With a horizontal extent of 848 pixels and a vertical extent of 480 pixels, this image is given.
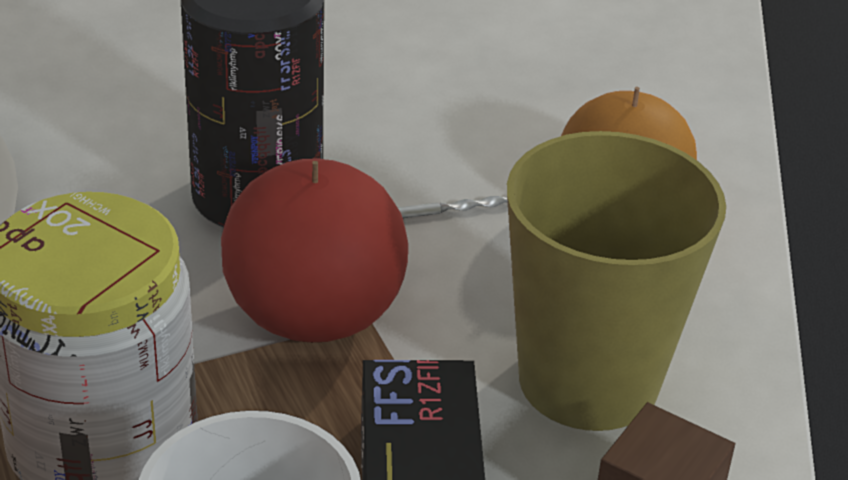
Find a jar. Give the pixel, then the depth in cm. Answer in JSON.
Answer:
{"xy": [92, 337], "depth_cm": 61.0}

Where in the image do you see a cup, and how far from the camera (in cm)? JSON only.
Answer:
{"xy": [601, 306], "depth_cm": 65.8}

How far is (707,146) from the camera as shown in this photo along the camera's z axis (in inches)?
34.90

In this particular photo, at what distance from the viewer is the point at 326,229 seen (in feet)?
2.295

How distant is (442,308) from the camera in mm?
774

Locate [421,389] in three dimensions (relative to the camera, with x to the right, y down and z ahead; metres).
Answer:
(-0.001, 0.061, 0.674)

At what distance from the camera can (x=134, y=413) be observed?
2.086ft

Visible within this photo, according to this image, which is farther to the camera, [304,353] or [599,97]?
[599,97]

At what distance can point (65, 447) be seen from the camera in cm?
63.9

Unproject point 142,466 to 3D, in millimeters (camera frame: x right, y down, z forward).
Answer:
(-112, 90, 655)

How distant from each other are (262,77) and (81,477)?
0.205m

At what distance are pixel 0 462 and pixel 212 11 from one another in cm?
21.8

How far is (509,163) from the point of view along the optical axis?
0.866 meters

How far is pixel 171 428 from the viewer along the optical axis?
65.7cm

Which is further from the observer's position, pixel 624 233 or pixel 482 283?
pixel 482 283

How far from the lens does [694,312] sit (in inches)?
30.70

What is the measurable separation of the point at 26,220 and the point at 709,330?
32.0cm

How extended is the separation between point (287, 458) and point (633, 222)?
0.726 feet

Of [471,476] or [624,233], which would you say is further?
[624,233]
